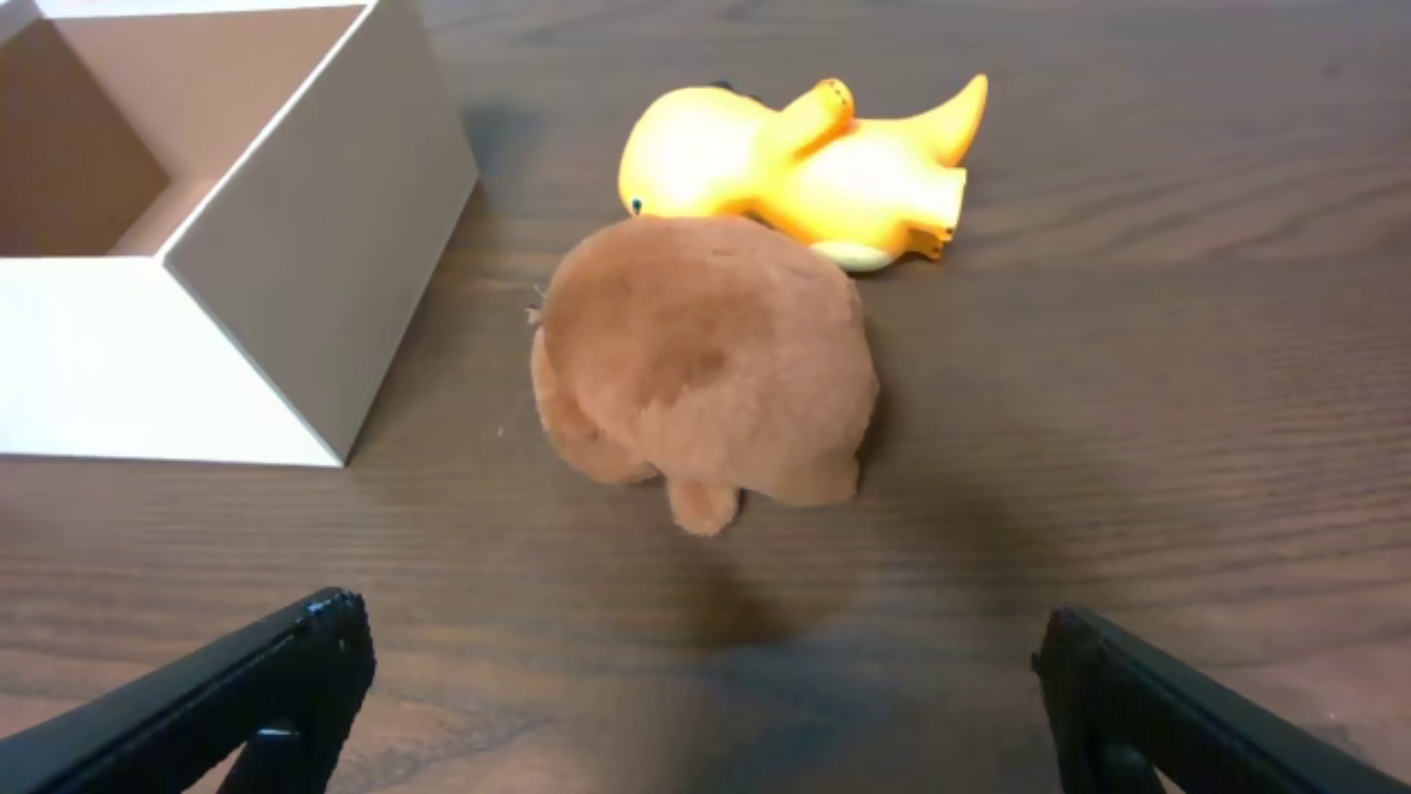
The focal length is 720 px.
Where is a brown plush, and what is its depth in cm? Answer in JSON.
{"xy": [702, 380], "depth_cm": 19.0}
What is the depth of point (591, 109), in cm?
40.9
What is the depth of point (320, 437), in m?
0.252
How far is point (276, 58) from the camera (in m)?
0.333
